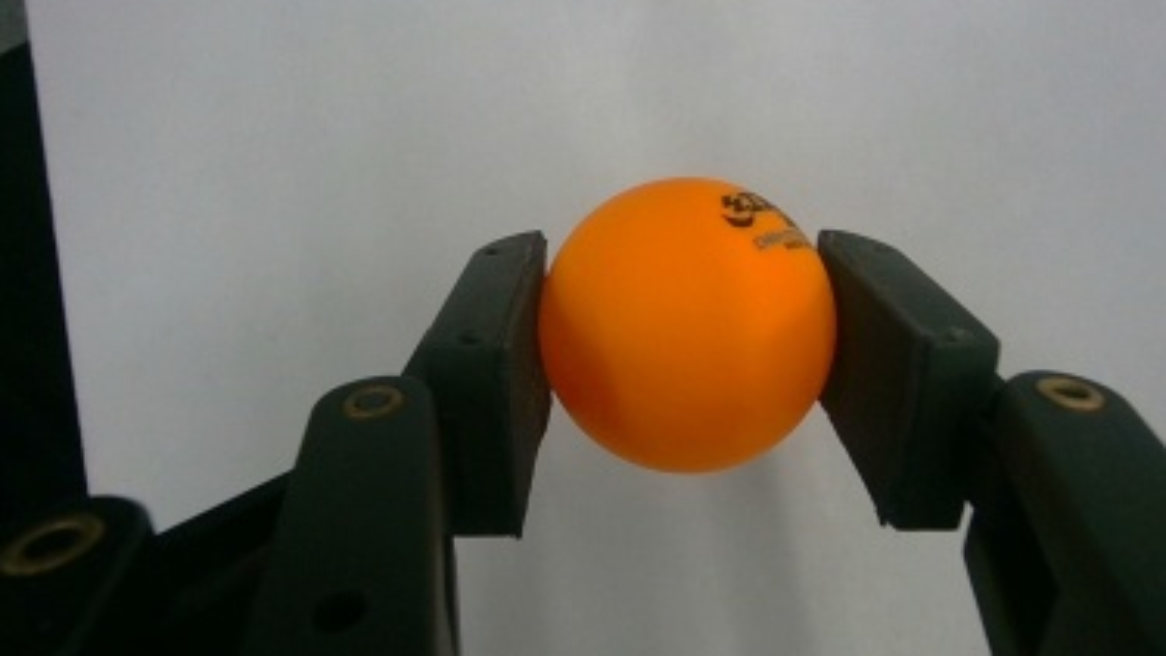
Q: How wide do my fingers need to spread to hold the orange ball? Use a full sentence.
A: The orange ball is roughly 0.043 m across.
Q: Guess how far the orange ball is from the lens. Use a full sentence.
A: The orange ball sits 0.090 m from the camera.
